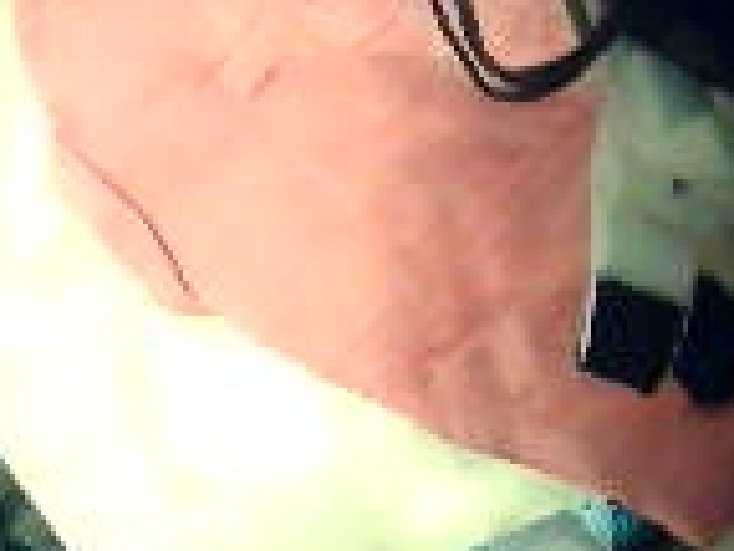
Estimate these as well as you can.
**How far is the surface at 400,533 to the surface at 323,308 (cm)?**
Around 17.3 cm

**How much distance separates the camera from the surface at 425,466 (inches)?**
Around 10.0 in

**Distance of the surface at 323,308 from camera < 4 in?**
No

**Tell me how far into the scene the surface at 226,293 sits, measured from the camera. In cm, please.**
Around 23.1 cm

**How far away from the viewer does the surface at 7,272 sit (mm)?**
Around 241 mm

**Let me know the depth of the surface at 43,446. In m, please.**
Around 0.238 m

